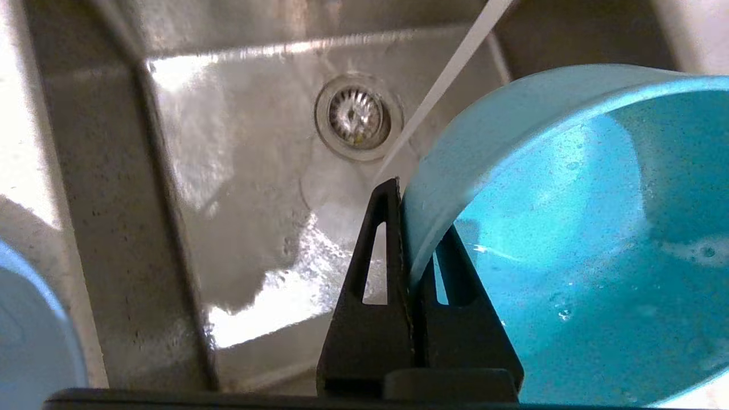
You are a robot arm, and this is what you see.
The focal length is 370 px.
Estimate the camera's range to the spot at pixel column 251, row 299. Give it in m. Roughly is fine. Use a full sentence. The spot at pixel column 251, row 299 lies at roughly 0.40 meters from the camera.
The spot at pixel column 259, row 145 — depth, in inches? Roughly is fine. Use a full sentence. The spot at pixel column 259, row 145 is at a depth of 17 inches.
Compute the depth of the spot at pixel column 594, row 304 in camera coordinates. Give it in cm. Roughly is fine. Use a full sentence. The spot at pixel column 594, row 304 sits 16 centimeters from the camera.
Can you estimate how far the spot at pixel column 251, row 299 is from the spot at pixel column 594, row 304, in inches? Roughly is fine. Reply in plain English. Straight-line distance, the spot at pixel column 594, row 304 to the spot at pixel column 251, row 299: 13 inches.
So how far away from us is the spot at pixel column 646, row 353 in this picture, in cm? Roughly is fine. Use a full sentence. The camera is separated from the spot at pixel column 646, row 353 by 14 centimeters.
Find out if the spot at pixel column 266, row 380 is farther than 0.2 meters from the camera yes
